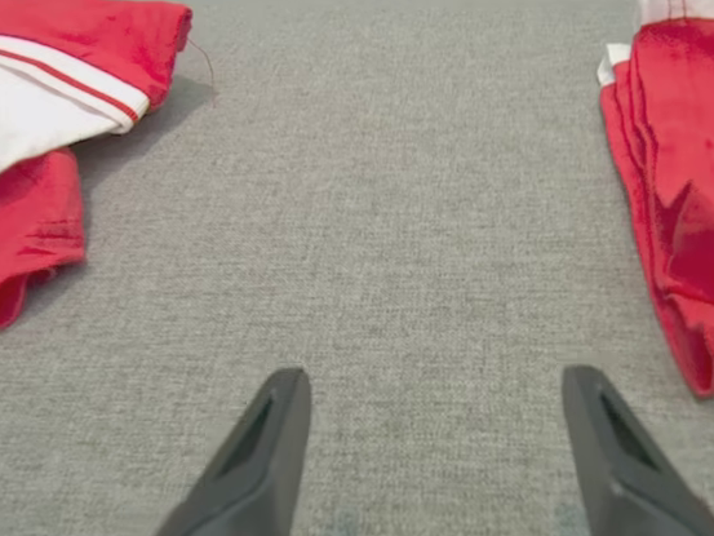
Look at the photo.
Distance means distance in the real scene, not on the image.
Question: So how far is point (165,151) from point (620,404)?
Answer: Estimated: 0.198 metres.

Question: Quick one: depth of point (17,142)?
Answer: It's roughly 0.214 metres from the lens.

Question: Give me the range from the camera to point (208,256).
Answer: Point (208,256) sits about 0.193 metres away.

Question: In three-dimensional space, how far apart are point (208,256) and point (17,142)?
Answer: They're about 0.074 metres apart.

Question: Which sits in front relative to the camera, point (620,404) or point (91,222)?
Answer: Point (620,404) is in front.

